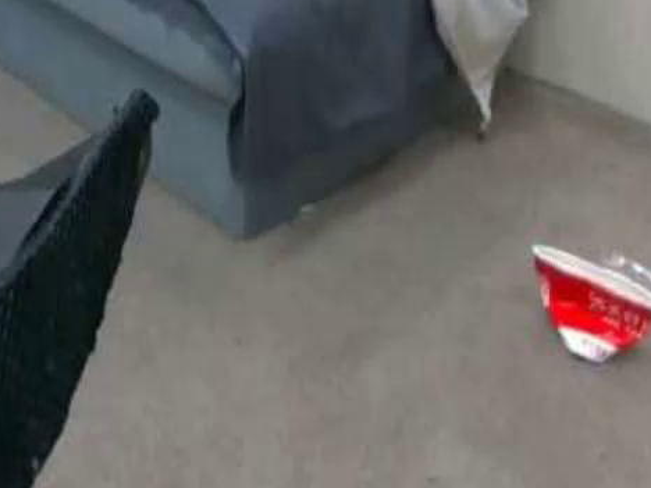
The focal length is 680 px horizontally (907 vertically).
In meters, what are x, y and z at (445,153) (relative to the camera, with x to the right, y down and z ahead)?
(0.213, -0.118, 1.179)

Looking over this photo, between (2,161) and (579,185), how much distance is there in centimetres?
96.3

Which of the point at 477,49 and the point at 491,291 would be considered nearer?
the point at 491,291

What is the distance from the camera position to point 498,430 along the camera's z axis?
73.8 cm

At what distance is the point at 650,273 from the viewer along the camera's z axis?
92.9 centimetres

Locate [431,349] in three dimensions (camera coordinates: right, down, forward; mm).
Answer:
(130, 96, 830)

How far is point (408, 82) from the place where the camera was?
105.6cm

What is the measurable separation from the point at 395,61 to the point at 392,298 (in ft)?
0.935

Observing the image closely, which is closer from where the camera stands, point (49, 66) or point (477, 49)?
point (477, 49)

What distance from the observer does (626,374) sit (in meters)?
0.791

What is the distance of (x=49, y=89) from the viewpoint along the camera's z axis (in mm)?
1306

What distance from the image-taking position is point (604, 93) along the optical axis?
4.269 ft

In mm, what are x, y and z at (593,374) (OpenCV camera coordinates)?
(317, 117, 794)

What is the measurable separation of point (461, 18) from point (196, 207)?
469 millimetres

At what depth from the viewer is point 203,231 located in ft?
3.335

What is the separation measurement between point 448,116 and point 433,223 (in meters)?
0.280

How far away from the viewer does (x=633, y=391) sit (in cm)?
77.3

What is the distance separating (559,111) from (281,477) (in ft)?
2.831

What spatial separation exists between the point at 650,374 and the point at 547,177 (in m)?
0.388

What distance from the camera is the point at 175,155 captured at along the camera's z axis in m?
1.038

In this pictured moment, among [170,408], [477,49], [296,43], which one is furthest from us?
[477,49]

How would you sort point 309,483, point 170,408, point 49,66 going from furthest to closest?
1. point 49,66
2. point 170,408
3. point 309,483
